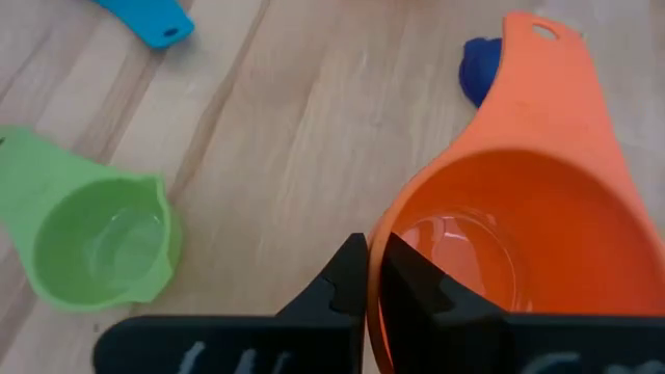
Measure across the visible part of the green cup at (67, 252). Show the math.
Physical size ~ 6.0 cm
Endpoints: (49, 303), (99, 165)
Apparent size = sqrt((99 - 49)**2 + (303 - 165)**2) = 147 px
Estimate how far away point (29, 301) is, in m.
0.16
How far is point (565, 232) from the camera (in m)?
0.12
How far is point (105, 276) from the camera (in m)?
0.16
